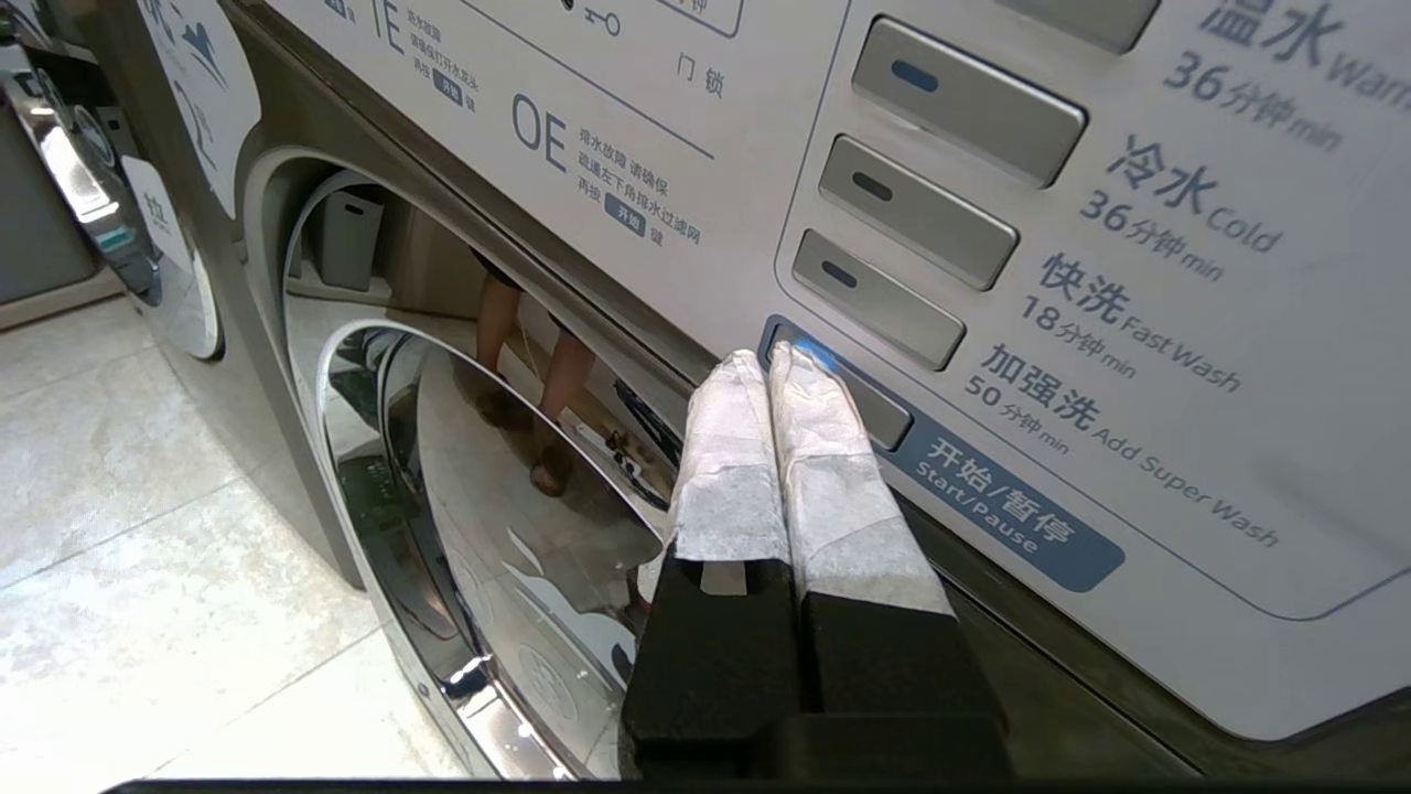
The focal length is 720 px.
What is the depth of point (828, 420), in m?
0.106
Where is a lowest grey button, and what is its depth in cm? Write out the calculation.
Pixel: (840, 277)
Edges: (799, 249), (952, 350)
Apparent size = √((952 - 799)² + (350 - 249)²) = 183 px
Real size ≈ 2.9 cm
Depth = focal length · real size / apparent size = 720 · 2.9 / 183 = 11.4 cm
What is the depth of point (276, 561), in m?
1.130
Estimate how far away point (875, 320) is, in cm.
11.5
